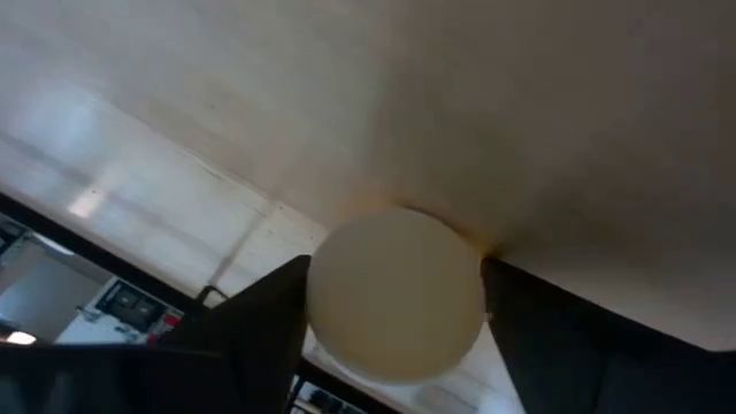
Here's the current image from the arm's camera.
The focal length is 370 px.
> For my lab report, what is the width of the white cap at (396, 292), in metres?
It measures about 0.044 metres.
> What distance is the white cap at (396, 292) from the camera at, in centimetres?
9.1 centimetres or so.
